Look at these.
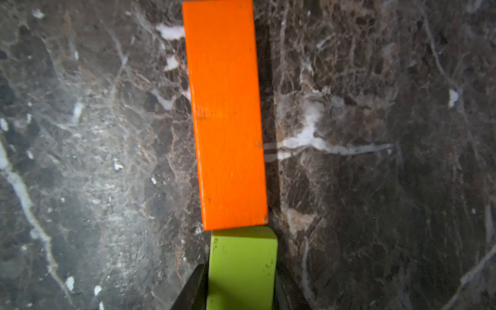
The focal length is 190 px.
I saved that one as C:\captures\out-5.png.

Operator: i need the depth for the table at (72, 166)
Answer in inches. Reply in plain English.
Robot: It's about 3.4 inches away.
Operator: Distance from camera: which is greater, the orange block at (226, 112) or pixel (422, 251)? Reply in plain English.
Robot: Farther: pixel (422, 251)
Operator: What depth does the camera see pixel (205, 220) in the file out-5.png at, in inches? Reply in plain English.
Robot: 3.1 inches, roughly.
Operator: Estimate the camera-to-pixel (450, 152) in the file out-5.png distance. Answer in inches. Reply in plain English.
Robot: Depth: 4.3 inches.
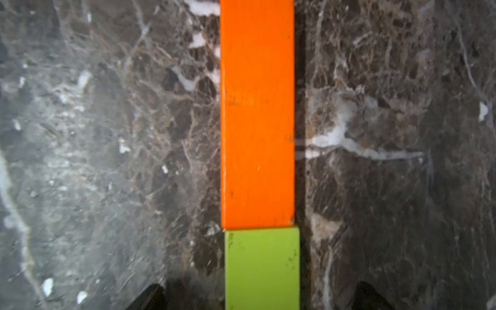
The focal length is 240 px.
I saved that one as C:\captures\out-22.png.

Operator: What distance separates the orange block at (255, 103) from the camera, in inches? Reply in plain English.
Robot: 3.6 inches, roughly.
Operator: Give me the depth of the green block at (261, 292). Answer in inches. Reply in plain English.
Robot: The green block at (261, 292) sits about 3.6 inches away.
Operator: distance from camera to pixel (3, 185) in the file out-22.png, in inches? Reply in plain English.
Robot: The depth is 3.7 inches.
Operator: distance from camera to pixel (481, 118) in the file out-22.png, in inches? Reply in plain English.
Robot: About 4.7 inches.
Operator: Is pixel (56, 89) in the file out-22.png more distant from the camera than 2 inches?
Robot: Yes.
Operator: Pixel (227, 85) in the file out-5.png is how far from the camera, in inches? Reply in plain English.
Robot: About 3.1 inches from the camera.
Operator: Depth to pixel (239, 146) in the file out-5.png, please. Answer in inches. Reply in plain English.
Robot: Depth: 3.2 inches.
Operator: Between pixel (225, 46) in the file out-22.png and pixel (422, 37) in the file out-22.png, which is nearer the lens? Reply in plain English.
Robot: Pixel (225, 46) in the file out-22.png is nearer the lens.
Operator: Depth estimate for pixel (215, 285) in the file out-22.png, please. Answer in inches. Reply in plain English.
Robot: About 4.1 inches.
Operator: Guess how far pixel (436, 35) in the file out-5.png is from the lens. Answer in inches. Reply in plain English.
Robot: I'd estimate 4.2 inches.
